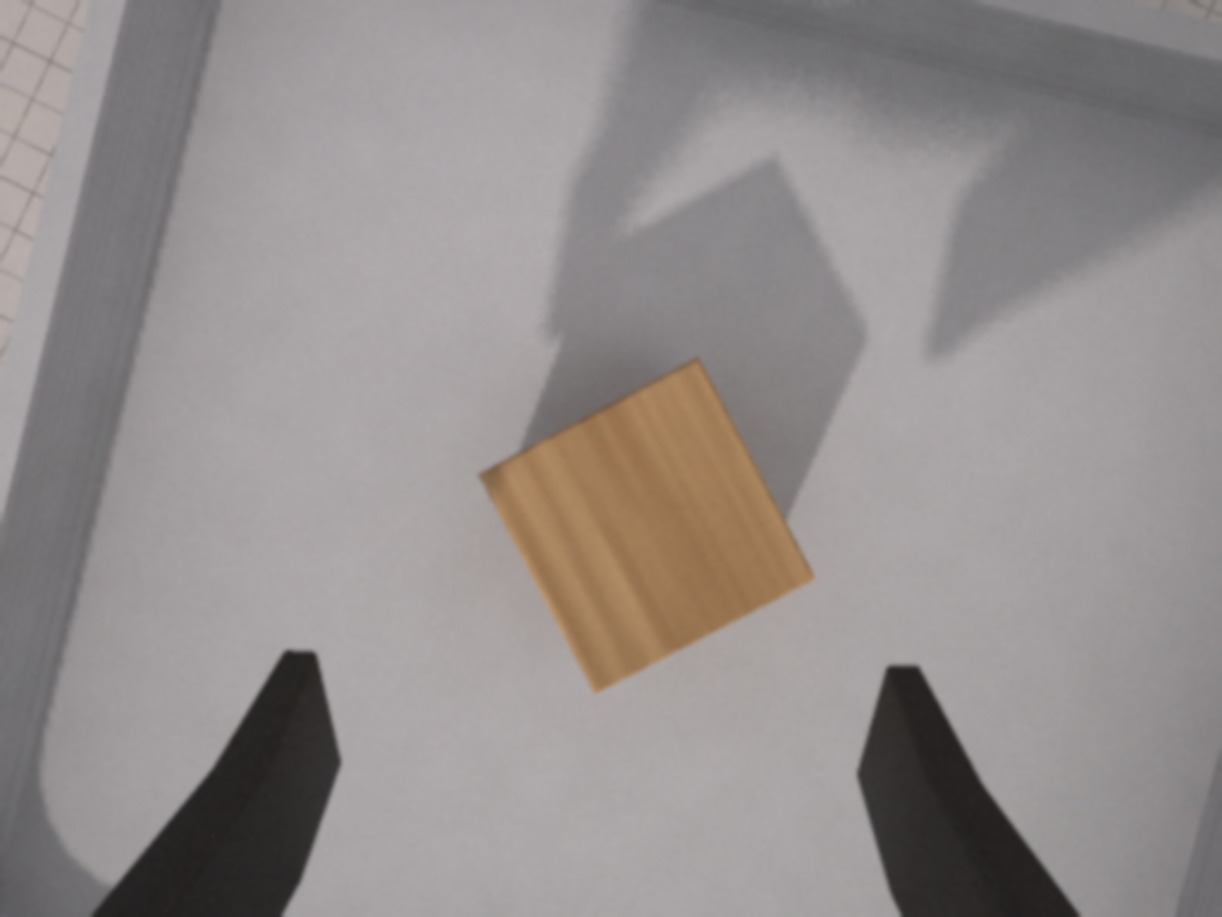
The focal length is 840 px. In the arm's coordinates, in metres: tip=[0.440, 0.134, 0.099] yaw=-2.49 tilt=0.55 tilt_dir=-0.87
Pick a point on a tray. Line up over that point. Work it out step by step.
Tray: pixel (528, 268)
Spot straight below the gripper: (606, 669)
Error right in the image ≈ -0.020 m
Error up in the image ≈ 0.076 m
Image right, in the arm's axes = (cos(yaw), sin(yaw)) = (cos(-2.49), sin(-2.49)) = (-0.795, -0.606)
Image up, in the arm's axes = (-sin(yaw), cos(yaw)) = (0.606, -0.795)
Move = error right * image right + error up * image up = -0.020 * (-0.795, -0.606) + 0.076 * (0.606, -0.795) = (0.062, -0.048) m
Target = tip + move = (0.440, 0.134) + (0.062, -0.048) = (0.502, 0.086) m
Length of the move = sqrt(0.062^2 + (-0.048)^2) = 0.078 m
Lined up already (within 0.02 m)? 0.078 >= 0.02, so no
